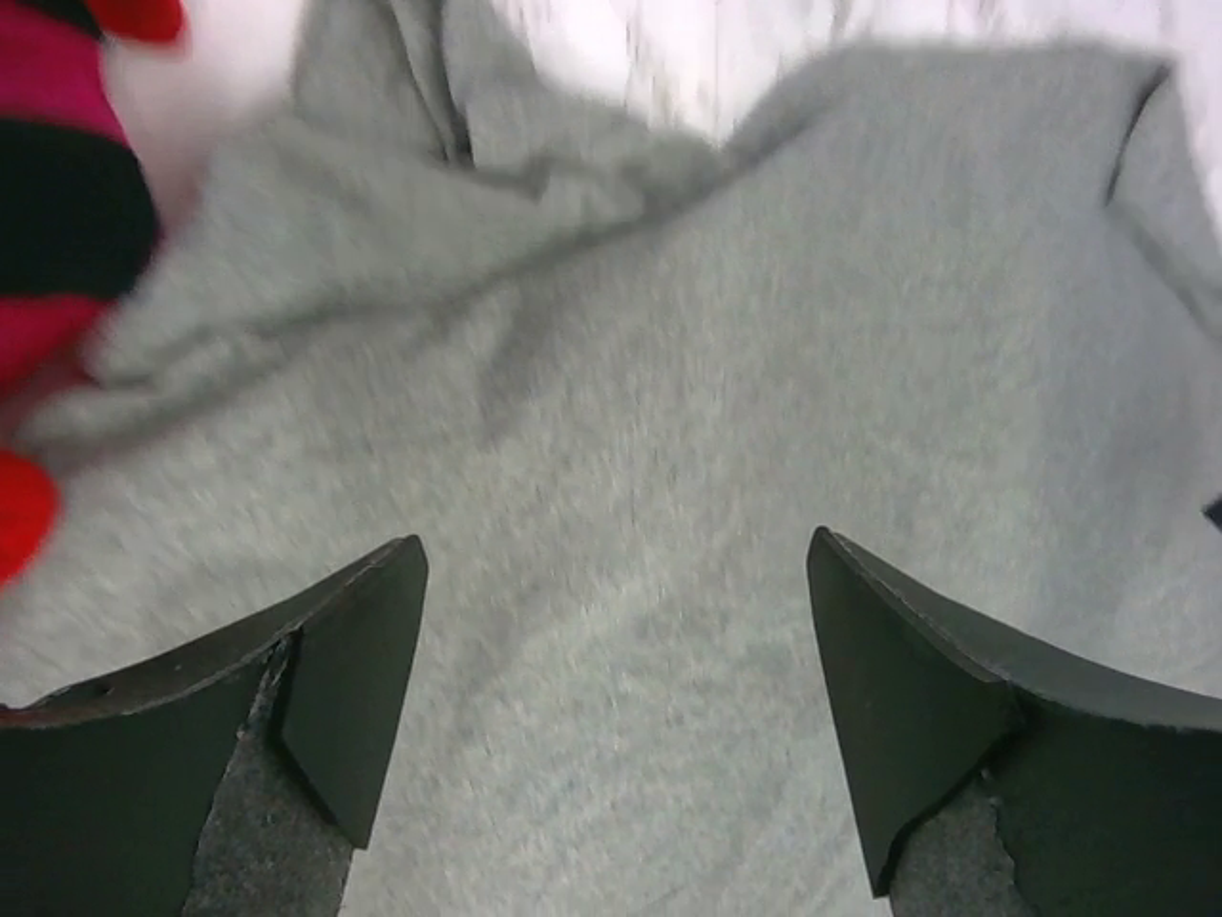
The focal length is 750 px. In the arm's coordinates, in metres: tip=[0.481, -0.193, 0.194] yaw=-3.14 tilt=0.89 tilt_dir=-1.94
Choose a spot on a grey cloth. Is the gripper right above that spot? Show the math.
Grey cloth: pixel (531, 333)
Spot straight below the gripper: (443, 480)
Offset right in the image: about 0.037 m
Offset up in the image: about 0.061 m
Image right, in the arm's axes = (cos(yaw), sin(yaw)) = (cos(-3.14), sin(-3.14)) = (-1.000, -0.002)
Image up, in the arm's axes = (-sin(yaw), cos(yaw)) = (0.002, -1.000)
Move = offset right * image right + offset up * image up = 0.037 * (-1.000, -0.002) + 0.061 * (0.002, -1.000) = (-0.037, -0.061) m
Target = tip + move = (0.481, -0.193) + (-0.037, -0.061) = (0.444, -0.254) m
Length of the move = sqrt((-0.037)^2 + (-0.061)^2) = 0.071 m
Lined up (within 0.02 m)? 0.071 >= 0.02, so no
